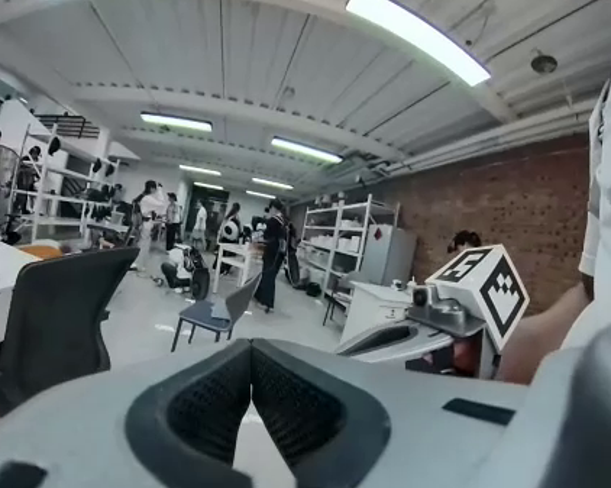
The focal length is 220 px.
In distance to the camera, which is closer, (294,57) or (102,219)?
(294,57)

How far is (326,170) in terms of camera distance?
4853mm

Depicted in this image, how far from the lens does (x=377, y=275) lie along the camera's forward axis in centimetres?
325.9

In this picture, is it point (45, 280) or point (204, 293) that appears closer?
point (45, 280)

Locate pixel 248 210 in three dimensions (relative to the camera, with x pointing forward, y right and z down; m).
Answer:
(4.953, -1.318, -0.786)

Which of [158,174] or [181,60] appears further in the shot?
[158,174]

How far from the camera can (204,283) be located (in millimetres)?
2784

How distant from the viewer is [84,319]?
490mm

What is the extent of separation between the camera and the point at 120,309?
1.714m

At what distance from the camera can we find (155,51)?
1.554 m

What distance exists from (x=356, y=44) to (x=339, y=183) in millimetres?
3395

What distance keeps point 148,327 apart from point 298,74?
3152 mm

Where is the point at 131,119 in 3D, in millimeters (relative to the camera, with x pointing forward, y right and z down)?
(2941, -3228, -2462)

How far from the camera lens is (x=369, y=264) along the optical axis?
3437 mm

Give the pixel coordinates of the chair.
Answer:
(38, 329)

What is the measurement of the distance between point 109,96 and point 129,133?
1499 millimetres

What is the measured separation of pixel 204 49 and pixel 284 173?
332.7cm

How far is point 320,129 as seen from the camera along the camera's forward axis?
3.212m
